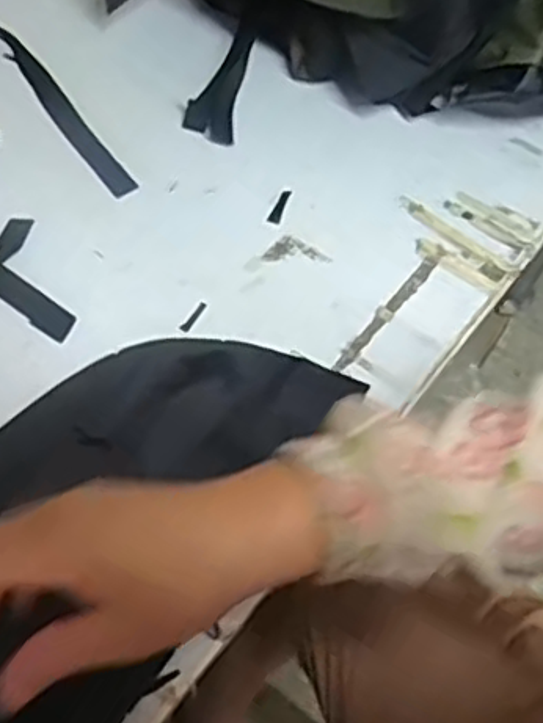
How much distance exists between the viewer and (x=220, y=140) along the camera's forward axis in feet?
2.27

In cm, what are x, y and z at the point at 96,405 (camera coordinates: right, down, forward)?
(-11.5, 2.9, 56.4)

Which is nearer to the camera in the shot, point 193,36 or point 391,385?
point 391,385

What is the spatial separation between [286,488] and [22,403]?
0.26 metres

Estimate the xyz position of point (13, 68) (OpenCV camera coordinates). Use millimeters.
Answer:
(-216, -245, 707)

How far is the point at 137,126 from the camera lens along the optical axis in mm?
682

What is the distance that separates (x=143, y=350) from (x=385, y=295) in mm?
181

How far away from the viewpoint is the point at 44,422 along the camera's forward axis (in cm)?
55.5

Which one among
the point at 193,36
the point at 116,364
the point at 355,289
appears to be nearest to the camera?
the point at 116,364

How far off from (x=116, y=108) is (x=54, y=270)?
160 millimetres

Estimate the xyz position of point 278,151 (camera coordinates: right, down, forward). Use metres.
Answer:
(0.004, -0.165, 0.688)

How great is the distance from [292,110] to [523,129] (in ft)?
0.61

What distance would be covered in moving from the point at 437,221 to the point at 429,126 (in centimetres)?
9.5

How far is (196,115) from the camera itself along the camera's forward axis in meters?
0.70

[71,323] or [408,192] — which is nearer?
[71,323]

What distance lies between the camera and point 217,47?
0.74 metres

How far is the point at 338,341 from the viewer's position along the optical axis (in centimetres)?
62.0

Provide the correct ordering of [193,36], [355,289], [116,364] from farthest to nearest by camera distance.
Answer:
1. [193,36]
2. [355,289]
3. [116,364]

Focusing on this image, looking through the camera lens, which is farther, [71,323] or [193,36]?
[193,36]

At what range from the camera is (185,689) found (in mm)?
491

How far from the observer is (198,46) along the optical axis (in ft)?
2.42

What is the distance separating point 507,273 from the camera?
0.66 m

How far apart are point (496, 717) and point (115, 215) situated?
419 mm
